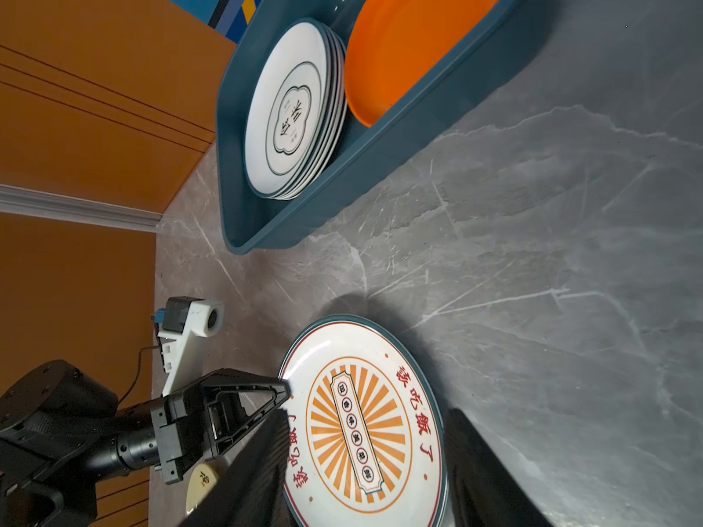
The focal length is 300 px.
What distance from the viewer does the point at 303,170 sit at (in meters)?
0.293

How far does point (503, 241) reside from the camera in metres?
0.194

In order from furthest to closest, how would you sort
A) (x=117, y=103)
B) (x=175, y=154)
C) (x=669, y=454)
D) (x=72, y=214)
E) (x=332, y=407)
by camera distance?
(x=72, y=214), (x=175, y=154), (x=117, y=103), (x=332, y=407), (x=669, y=454)

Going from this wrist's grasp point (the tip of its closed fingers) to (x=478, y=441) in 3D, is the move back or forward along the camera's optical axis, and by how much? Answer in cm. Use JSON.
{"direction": "back", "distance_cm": 2.0}

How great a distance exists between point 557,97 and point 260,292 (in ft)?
1.228

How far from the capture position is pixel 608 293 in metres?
0.154

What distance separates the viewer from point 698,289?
13.1cm

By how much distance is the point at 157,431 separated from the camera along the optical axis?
25.9 centimetres

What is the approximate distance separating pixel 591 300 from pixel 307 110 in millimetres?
289

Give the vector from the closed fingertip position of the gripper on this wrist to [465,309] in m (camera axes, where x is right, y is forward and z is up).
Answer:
(0.078, 0.114, 0.017)

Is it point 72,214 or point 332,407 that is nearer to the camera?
point 332,407

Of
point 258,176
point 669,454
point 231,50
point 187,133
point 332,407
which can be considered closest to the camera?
point 669,454

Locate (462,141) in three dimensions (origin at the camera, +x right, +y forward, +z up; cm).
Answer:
(8.5, 22.1, 8.8)

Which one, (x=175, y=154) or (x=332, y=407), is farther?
(x=175, y=154)

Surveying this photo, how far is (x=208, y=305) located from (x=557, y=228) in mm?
306

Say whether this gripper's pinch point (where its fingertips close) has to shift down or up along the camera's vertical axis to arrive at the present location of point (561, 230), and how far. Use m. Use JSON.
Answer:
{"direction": "up", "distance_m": 0.067}

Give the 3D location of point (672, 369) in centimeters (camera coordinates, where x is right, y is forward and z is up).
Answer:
(15.4, 13.5, -4.8)

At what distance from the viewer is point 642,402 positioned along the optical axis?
142mm

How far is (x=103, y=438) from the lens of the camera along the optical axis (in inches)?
11.22

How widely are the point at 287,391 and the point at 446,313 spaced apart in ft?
0.575

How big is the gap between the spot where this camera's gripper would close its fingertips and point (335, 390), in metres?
0.192

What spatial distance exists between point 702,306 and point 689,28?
130mm

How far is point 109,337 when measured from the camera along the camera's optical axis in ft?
2.449

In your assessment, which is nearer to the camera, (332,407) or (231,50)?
(332,407)

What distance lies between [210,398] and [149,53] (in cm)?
50.1

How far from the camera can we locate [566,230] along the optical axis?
169 mm

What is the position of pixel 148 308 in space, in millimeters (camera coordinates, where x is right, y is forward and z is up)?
(-533, 814, -111)
